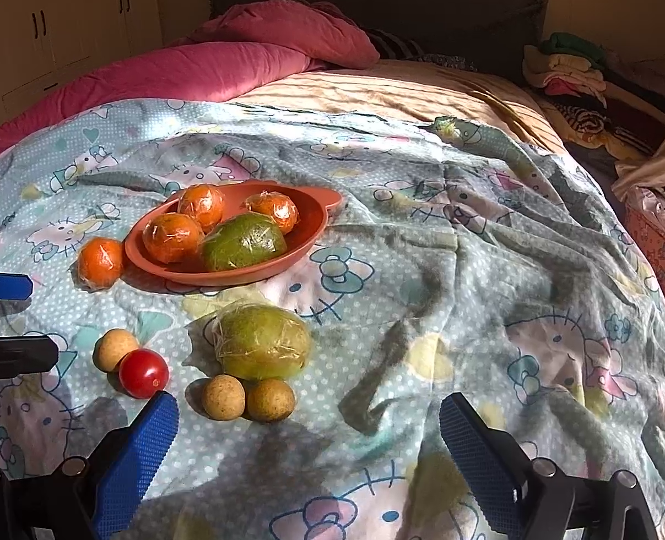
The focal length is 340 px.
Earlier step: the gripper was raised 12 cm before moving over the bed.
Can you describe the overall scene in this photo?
A bed is covered with a light blue cartoon-cat patterned cloth, and several fruits, some wrapped in clear plastic, sit on it in and around a shallow dish. Gripper jaws with blue pads reach in from the bottom, with more gripper parts at the left edge. Bedding and a pile of folded fabrics are in the background.

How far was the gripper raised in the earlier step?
The gripper was raised 12 cm.

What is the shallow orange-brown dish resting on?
The dish is resting on the light blue patterned cloth spread over the bed.

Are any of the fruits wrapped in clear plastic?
Yes, several of the fruits are wrapped in clear plastic.

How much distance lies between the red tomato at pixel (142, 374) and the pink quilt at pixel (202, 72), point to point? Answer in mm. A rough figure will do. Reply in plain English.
662 millimeters

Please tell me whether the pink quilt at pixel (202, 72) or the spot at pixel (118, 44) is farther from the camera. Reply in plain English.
The spot at pixel (118, 44) is further away.

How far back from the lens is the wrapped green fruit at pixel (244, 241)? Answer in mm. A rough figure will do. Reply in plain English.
Somewhere near 194 millimeters.

